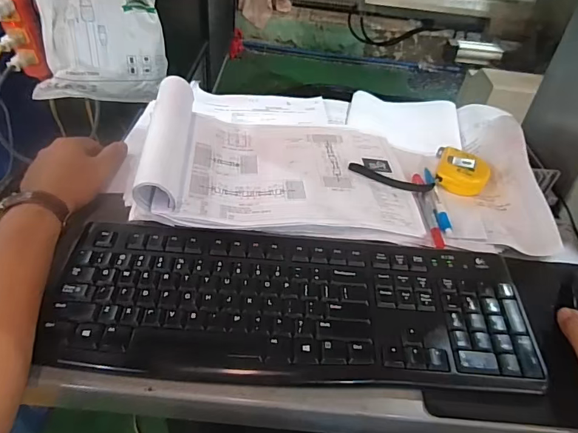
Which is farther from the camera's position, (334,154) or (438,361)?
(334,154)

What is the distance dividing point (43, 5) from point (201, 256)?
1.714 ft

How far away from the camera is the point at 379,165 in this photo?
0.533 metres

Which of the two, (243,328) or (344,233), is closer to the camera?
(243,328)

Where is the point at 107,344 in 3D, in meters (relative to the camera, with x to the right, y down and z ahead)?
(-0.151, 0.107, 0.346)

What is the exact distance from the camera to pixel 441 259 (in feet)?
1.418

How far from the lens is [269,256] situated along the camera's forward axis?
418 millimetres

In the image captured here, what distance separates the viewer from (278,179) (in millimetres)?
485

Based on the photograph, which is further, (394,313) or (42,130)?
(42,130)

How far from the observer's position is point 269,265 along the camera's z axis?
1.343 feet

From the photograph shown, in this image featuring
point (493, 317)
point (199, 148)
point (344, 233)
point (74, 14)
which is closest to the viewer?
point (493, 317)

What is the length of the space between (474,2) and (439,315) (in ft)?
7.102

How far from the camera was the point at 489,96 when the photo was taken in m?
1.417

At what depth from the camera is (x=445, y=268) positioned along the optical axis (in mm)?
424

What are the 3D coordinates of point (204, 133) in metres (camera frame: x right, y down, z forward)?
(-0.110, -0.108, 0.538)

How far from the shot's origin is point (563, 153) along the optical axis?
553 millimetres

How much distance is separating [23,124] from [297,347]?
76.4cm

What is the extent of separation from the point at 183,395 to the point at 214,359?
36 millimetres

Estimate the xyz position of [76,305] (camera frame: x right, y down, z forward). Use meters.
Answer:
(-0.187, 0.079, 0.366)

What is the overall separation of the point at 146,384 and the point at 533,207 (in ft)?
1.511

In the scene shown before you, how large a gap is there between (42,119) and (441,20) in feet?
7.732

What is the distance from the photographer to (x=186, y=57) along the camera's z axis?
202.7cm

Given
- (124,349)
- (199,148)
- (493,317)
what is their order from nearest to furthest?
(124,349) → (493,317) → (199,148)
